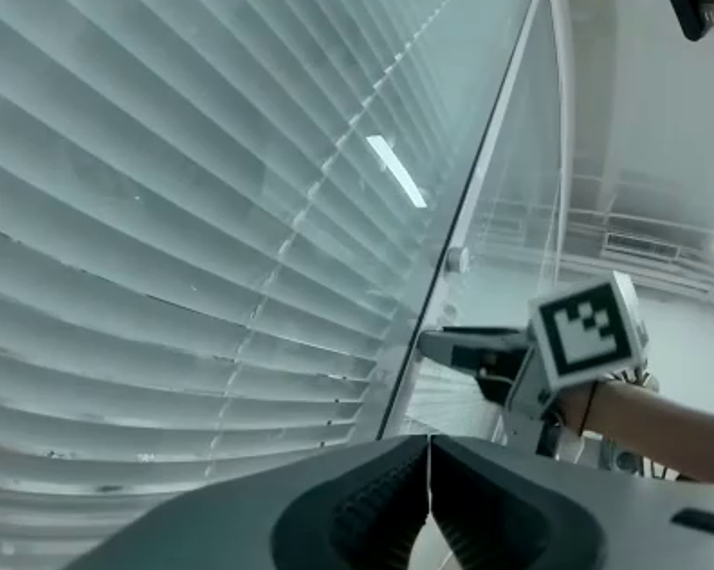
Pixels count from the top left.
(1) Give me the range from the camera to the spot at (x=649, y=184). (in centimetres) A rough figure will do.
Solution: 192 centimetres
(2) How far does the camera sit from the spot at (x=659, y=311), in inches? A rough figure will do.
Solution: 87 inches
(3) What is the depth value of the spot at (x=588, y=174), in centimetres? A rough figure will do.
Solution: 238 centimetres
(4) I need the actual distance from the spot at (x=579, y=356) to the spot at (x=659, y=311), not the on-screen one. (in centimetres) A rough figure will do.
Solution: 434 centimetres
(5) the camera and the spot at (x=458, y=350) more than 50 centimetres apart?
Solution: no
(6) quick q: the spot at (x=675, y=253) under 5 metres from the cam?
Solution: yes
